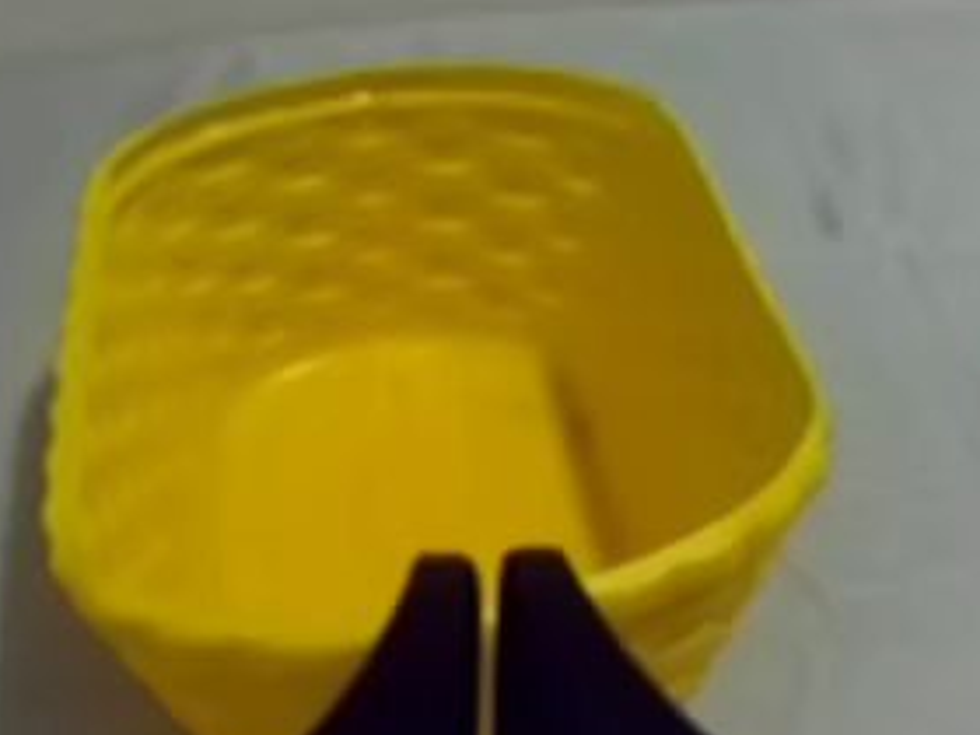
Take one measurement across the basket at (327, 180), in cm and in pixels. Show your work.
Physical size ≈ 19.3 cm
Opposite edges: (46, 468), (794, 333)
Size in the image = √((794 - 46)² + (468 - 333)²) = 760 px
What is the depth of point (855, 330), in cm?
51.2
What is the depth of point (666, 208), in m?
0.430
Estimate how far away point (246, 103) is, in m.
0.454
